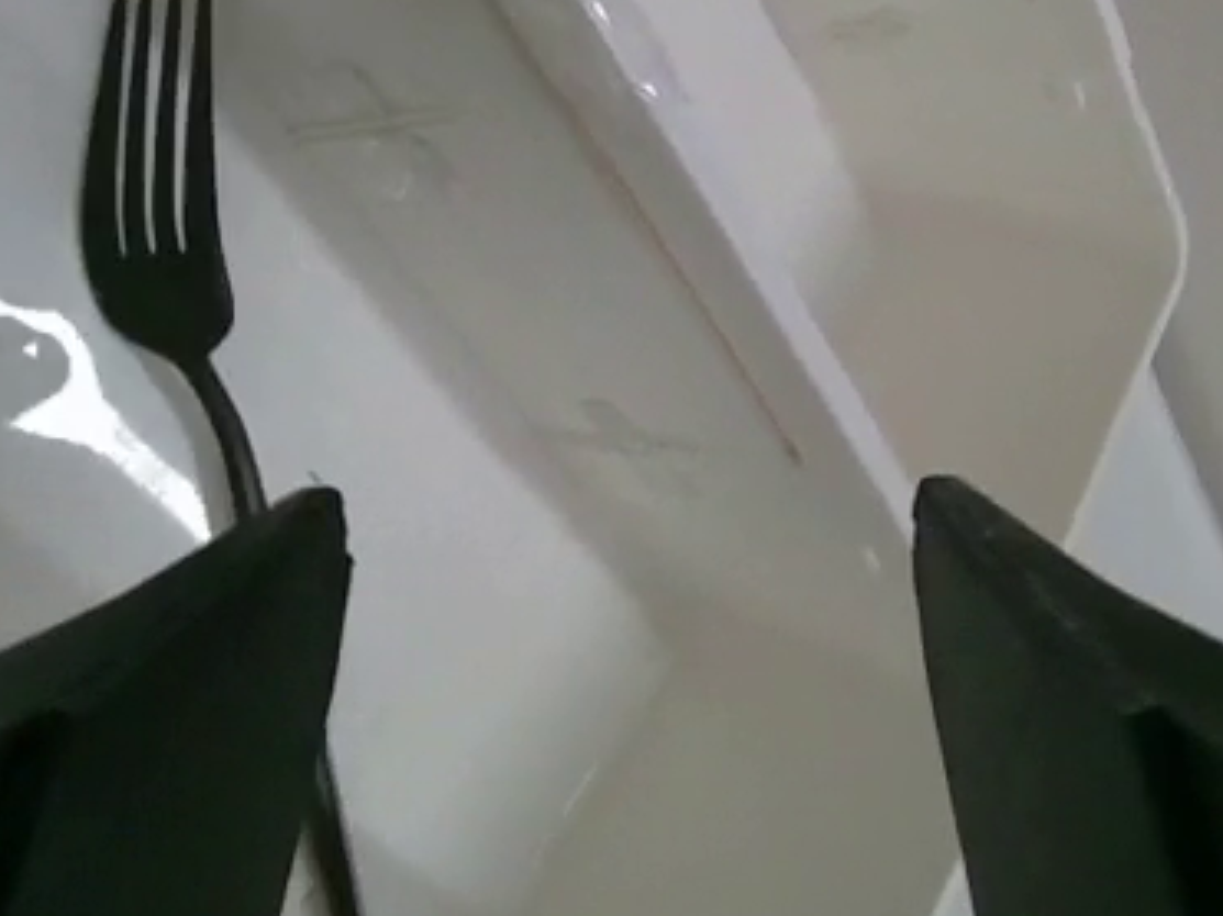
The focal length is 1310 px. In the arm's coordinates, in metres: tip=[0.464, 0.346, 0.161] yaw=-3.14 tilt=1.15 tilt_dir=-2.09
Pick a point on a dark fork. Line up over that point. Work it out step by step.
Dark fork: at (153, 232)
Spot straight below the gripper: (154, 477)
Offset right in the picture: about -0.007 m
Offset up in the picture: about 0.041 m
Picture right, in the arm's axes = (cos(yaw), sin(yaw)) = (cos(-3.14), sin(-3.14)) = (-1.000, -0.002)
Picture up, in the arm's axes = (-sin(yaw), cos(yaw)) = (0.002, -1.000)
Move = offset right * picture right + offset up * picture up = -0.007 * (-1.000, -0.002) + 0.041 * (0.002, -1.000) = (0.007, -0.041) m
Goal = tip + move = (0.464, 0.346) + (0.007, -0.041) = (0.471, 0.305) m
Length of the move = sqrt(0.007^2 + (-0.041)^2) = 0.042 m
Lined up to begin with (within 0.02 m)? 0.042 >= 0.02, so no
